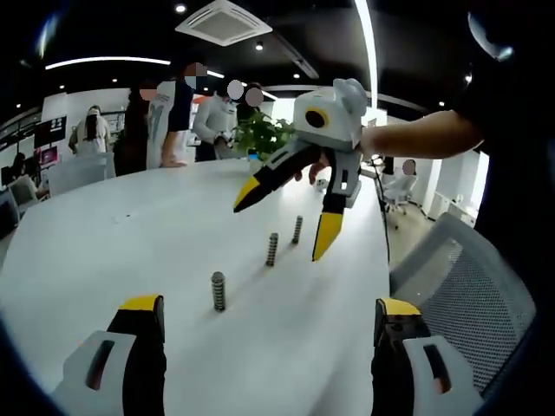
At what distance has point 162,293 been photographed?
7.89 inches

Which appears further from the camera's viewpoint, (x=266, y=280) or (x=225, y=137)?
(x=225, y=137)

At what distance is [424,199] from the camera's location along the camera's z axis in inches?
151.20

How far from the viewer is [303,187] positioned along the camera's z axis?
839 mm

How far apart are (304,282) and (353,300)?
8.2 cm

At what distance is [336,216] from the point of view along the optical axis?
194 millimetres

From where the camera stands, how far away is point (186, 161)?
110.9 cm

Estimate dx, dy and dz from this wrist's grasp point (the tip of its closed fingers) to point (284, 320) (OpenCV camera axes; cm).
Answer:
(1.0, 6.9, 8.4)

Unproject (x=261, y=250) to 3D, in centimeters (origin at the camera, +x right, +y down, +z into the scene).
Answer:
(-2.3, 6.4, 33.3)

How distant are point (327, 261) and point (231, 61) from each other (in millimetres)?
5297

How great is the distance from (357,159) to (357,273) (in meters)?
0.205

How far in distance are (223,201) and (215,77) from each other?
18.148ft

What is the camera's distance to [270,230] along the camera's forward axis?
0.411 metres

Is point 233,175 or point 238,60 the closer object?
point 233,175

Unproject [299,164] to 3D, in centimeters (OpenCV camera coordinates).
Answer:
(3.3, -6.6, 22.6)

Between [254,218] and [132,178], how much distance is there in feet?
2.468

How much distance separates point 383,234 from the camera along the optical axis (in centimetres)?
46.1

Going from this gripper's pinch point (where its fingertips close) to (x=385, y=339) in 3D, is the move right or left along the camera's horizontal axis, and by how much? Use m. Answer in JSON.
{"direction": "right", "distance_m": 0.049}

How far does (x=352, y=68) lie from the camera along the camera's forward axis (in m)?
2.986

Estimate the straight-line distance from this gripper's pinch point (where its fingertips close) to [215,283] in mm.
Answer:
95

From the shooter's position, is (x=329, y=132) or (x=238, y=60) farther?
(x=238, y=60)

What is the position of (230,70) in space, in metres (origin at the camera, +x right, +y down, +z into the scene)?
(-1.241, -4.143, 3.906)

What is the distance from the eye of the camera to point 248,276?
26.5 centimetres

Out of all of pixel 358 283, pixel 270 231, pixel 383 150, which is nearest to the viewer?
pixel 383 150

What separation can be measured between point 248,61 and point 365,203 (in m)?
4.873

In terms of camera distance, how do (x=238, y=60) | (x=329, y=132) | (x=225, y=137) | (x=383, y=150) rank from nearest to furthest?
(x=329, y=132) → (x=383, y=150) → (x=225, y=137) → (x=238, y=60)

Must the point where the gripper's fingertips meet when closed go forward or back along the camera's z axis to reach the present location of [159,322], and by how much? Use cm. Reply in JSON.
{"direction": "back", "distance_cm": 4.3}
